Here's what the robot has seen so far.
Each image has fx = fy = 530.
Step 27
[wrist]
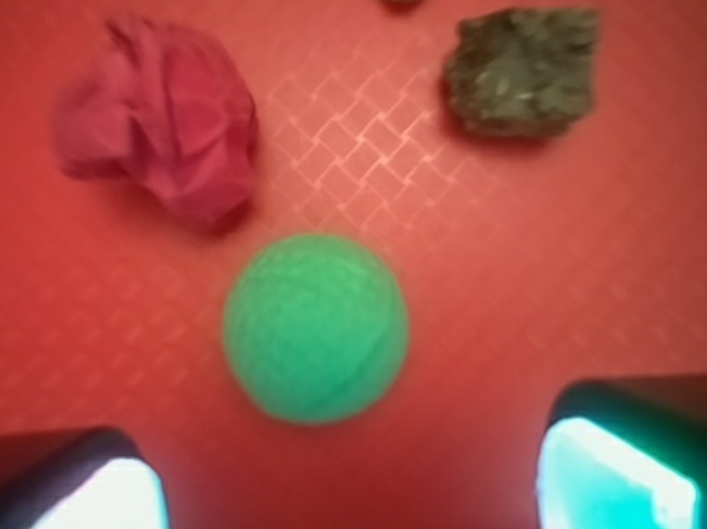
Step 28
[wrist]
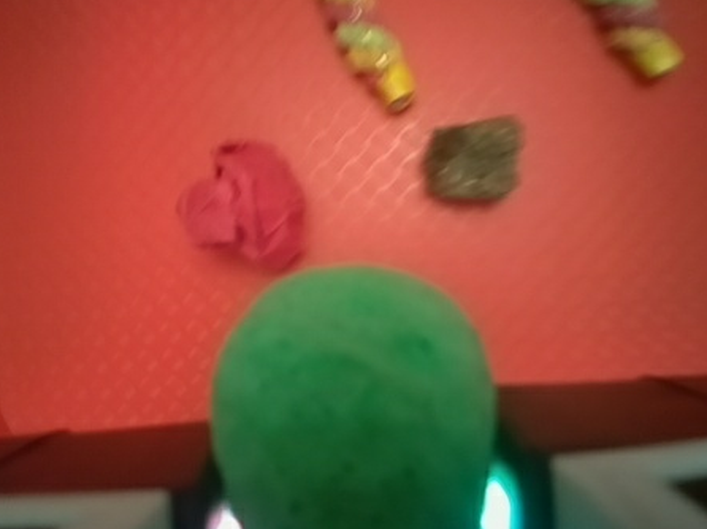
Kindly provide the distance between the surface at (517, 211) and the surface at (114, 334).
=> around 17.1 centimetres
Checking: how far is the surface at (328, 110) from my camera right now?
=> around 20.7 centimetres
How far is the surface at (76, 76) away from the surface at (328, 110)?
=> around 10.6 centimetres
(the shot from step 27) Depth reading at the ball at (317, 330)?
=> around 9.7 centimetres
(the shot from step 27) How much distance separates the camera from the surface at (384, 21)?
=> around 13.9 centimetres
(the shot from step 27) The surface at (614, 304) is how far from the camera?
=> around 13.7 centimetres
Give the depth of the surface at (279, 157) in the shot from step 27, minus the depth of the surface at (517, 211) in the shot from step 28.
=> -6.8 centimetres
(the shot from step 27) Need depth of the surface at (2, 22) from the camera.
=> around 13.8 centimetres
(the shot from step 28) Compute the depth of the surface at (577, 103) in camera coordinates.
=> around 20.3 centimetres
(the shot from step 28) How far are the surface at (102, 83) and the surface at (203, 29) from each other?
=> around 4.7 centimetres
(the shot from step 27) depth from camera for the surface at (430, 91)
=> around 13.8 centimetres
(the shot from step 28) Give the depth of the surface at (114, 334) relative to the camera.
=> around 21.4 centimetres
